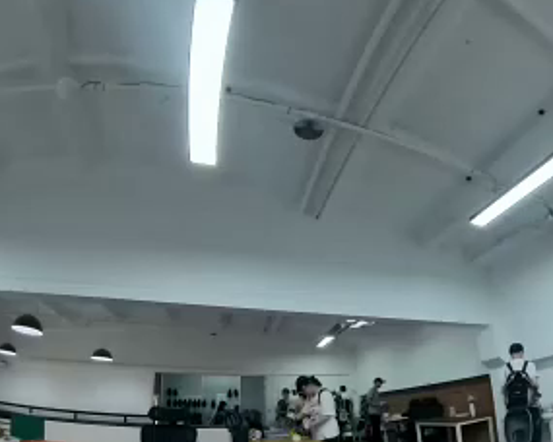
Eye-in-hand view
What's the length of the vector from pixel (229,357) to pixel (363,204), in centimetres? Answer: Somewhere around 396.2 cm.
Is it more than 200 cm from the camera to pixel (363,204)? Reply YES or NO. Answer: YES
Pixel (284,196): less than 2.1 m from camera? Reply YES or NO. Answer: NO
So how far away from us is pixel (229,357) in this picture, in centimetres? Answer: Estimated at 547.9 cm.
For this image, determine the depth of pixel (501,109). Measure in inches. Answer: The camera is 84.7 in from pixel (501,109).
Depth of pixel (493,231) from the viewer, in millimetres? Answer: 3316 mm or so.
